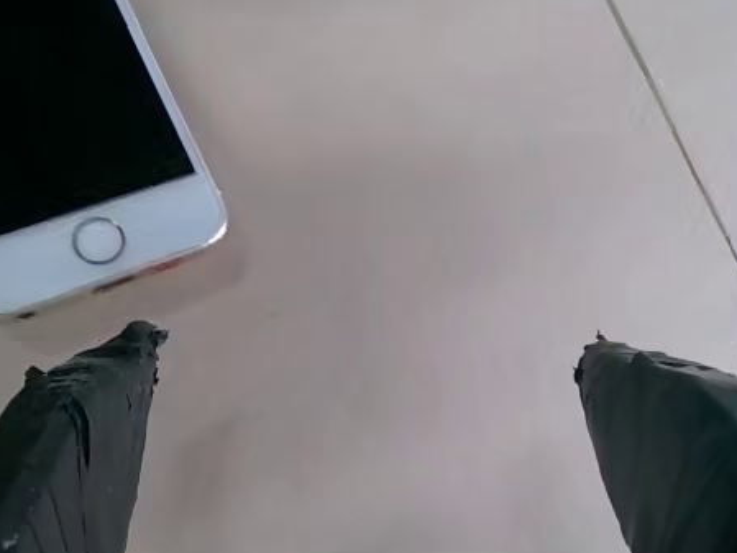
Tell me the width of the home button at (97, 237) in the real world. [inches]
0.4 in
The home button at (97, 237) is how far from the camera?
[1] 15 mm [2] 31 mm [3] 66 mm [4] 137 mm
4
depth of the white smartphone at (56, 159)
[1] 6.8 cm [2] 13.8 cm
2
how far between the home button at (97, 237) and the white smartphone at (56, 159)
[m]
0.019 m
